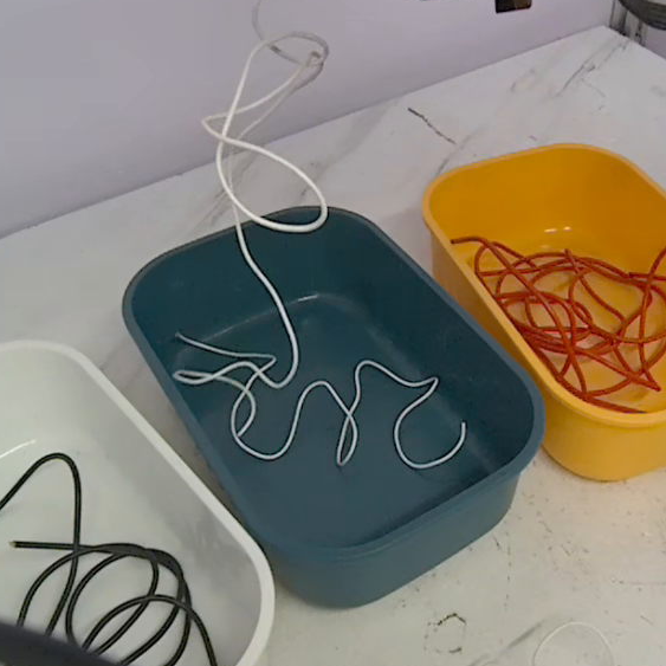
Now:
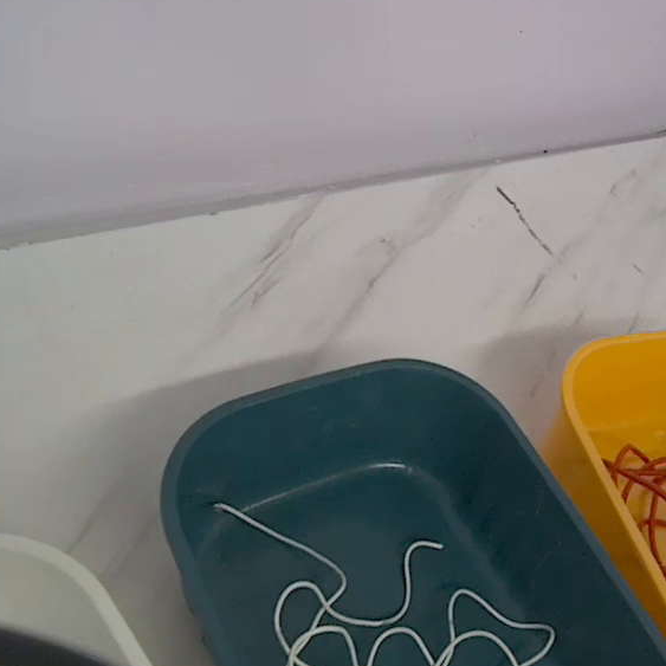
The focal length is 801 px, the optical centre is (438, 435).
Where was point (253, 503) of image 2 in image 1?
[208, 336]
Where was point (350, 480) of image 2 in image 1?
[284, 312]
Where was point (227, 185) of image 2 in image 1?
[194, 157]
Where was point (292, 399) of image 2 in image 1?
[214, 246]
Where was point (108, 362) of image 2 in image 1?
[109, 277]
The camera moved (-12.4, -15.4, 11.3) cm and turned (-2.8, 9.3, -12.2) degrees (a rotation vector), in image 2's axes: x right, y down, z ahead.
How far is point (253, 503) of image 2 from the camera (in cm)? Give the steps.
Match in image 1: (208, 336)
Lens distortion: small, but non-square pixels can throw off triangulation
Depth ~ 37.4 cm
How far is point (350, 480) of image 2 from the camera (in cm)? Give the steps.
Match in image 1: (284, 312)
Lens distortion: small, but non-square pixels can throw off triangulation
Depth ~ 40.2 cm
